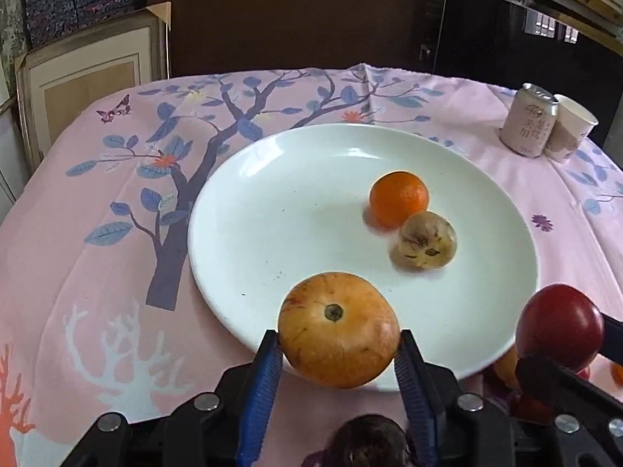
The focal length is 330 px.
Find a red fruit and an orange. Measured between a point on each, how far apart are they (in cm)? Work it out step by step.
Red fruit: pixel (559, 324), depth ≈ 10.2 cm
Orange: pixel (397, 195), depth ≈ 24.2 cm
Difference across the image ≈ 8.1 cm
Depth difference = 24.2 − 10.2 = 14.0 cm
Distance = √(difference across the image² + depth difference²) = √(8.1² + 14.0²) = 16.2 cm
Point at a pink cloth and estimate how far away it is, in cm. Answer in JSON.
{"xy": [87, 310], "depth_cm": 18.8}
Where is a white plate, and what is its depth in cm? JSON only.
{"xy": [277, 217], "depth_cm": 25.8}
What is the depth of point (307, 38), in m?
0.882
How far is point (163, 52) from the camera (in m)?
0.773
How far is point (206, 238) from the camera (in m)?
0.211
